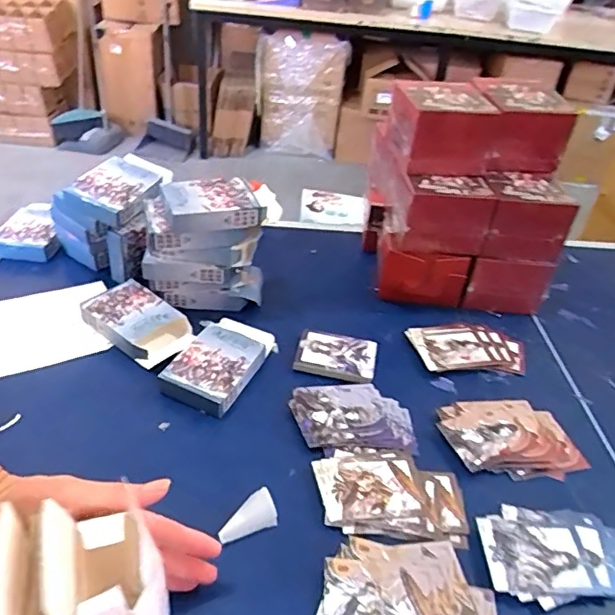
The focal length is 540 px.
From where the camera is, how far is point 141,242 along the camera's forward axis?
2.348 ft

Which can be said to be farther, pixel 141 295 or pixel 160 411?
pixel 141 295

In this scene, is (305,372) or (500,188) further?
(500,188)

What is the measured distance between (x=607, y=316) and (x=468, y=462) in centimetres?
40.0

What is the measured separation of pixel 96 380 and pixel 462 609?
420mm

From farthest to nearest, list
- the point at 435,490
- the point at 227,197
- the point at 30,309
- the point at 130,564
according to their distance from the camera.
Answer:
the point at 30,309, the point at 227,197, the point at 435,490, the point at 130,564

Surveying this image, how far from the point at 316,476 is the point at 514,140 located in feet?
1.778

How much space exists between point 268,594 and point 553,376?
1.440 feet

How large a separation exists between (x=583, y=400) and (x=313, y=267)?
406mm

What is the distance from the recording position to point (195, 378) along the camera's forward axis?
0.572 meters

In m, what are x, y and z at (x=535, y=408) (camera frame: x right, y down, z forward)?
(0.264, 0.117, 0.629)

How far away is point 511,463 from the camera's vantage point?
54.9 centimetres

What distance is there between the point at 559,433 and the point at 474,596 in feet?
0.757

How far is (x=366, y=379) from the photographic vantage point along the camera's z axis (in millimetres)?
617

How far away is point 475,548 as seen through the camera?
0.474 meters

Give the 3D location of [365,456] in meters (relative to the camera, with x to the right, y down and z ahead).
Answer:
(0.057, 0.146, 0.532)

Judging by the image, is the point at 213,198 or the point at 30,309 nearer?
the point at 213,198

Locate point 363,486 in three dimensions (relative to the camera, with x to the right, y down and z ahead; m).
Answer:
(0.052, 0.165, 0.501)

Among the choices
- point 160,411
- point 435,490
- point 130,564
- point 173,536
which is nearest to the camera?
point 130,564

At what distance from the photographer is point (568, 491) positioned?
0.533 meters

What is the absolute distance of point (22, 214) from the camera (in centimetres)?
80.6

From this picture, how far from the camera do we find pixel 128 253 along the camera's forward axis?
0.706 m

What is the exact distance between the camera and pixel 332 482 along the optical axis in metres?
0.500
